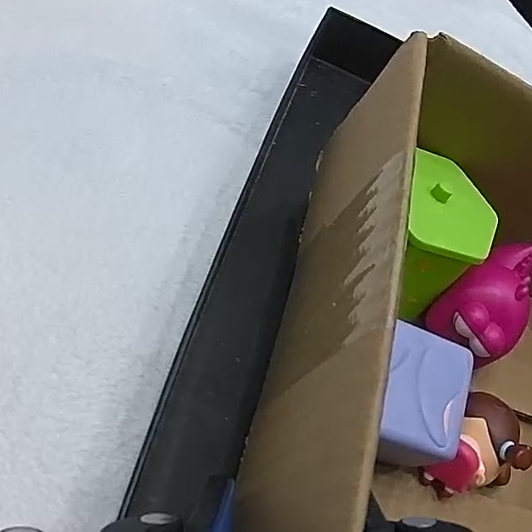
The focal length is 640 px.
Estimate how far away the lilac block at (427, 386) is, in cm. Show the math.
Real size: about 4.0 cm
Opposite edges: (416, 465), (435, 335)
Size in the image = sqrt((435 - 416)^2 + (465 - 335)^2) = 131 px
Depth = focal length * real size / size in the image = 640 * 4.0 / 131 = 19.5 cm
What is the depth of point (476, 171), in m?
0.236
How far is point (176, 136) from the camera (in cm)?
26.1
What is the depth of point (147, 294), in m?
0.220
